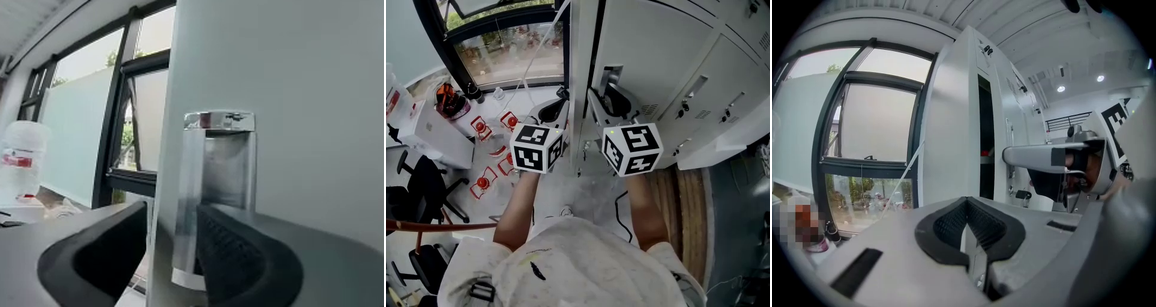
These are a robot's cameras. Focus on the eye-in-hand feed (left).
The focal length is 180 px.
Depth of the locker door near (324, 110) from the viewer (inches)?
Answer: 4.5 inches.
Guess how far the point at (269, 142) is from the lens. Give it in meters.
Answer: 0.130 meters.
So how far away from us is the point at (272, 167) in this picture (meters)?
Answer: 0.128 meters.
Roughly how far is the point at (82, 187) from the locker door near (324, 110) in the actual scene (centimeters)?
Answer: 165.0 centimeters.
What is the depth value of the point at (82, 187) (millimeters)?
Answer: 1377 millimeters.
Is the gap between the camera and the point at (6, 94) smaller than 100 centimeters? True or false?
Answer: False.
